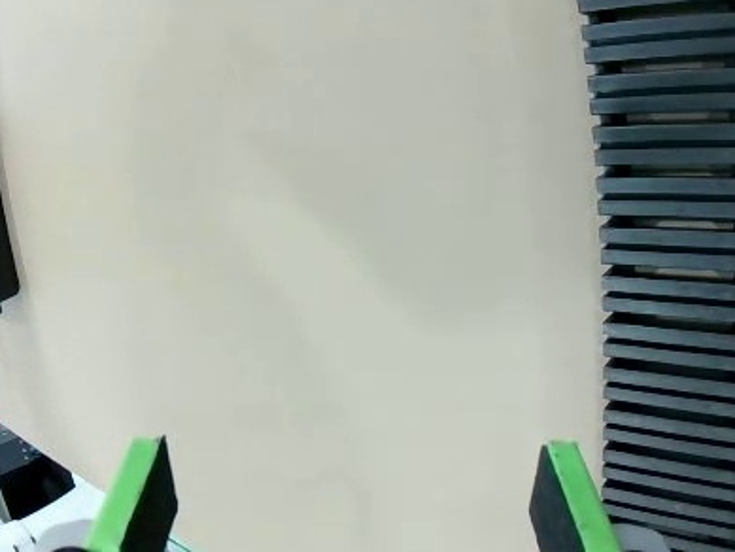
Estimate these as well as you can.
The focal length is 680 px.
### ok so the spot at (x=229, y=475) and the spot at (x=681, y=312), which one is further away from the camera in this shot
spot at (x=229, y=475)

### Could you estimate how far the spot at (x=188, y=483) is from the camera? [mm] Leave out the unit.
471

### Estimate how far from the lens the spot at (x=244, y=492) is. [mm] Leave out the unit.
424

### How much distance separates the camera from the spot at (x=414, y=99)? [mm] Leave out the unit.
263

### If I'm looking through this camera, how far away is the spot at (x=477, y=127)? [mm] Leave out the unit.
250

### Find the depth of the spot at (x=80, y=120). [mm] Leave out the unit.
436

